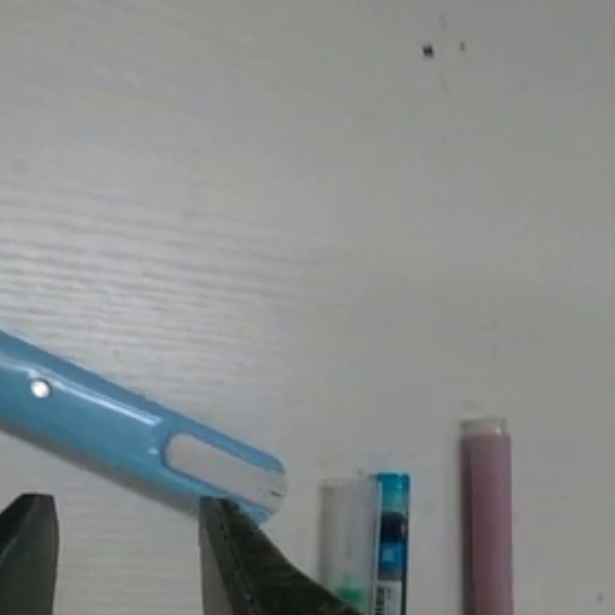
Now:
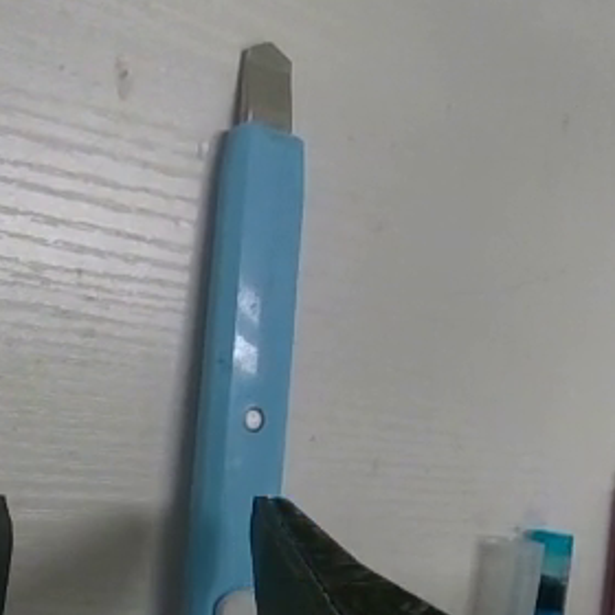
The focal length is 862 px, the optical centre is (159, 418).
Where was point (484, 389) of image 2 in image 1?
[309, 349]
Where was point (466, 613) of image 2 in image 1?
[317, 553]
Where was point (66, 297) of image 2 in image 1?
out of view
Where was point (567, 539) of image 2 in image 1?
[404, 478]
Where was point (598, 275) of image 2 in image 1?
[417, 247]
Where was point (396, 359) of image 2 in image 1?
[217, 325]
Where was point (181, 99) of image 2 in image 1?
out of view
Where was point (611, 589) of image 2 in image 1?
[470, 529]
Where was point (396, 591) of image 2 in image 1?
on the gripper
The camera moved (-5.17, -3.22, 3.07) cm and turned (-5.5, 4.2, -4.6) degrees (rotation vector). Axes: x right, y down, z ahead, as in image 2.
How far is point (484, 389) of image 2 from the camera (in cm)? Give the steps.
Same point in image 1: (309, 349)
Lens distortion: small
With the camera's turn undone = (309, 349) rotated by (5.5, -4.2, 4.6) degrees = (254, 276)
Shift in x = 254 - 484 = -230 px
Pixels from centre = 254 - 159 = 95 px
Depth = (focal length * move right - pixels from centre * move ahead) / shift = (862 * (-5.17) - 95 * 3.07) / (-230) = (-4456.54 - 291.65) / (-230) = -4748.19 / (-230) = 20.6 cm
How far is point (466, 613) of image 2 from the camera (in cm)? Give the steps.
Same point in image 1: (317, 553)
Lens distortion: small
With the camera's turn undone = (317, 553) rotated by (5.5, -4.2, 4.6) degrees = (243, 478)
Shift in x = 243 - 466 = -223 px
Pixels from centre = 243 - 159 = 84 px
Depth = (focal length * move right - pixels from centre * move ahead) / shift = (862 * (-5.17) - 84 * 3.07) / (-223) = (-4456.54 - 257.88) / (-223) = -4714.42 / (-223) = 21.1 cm
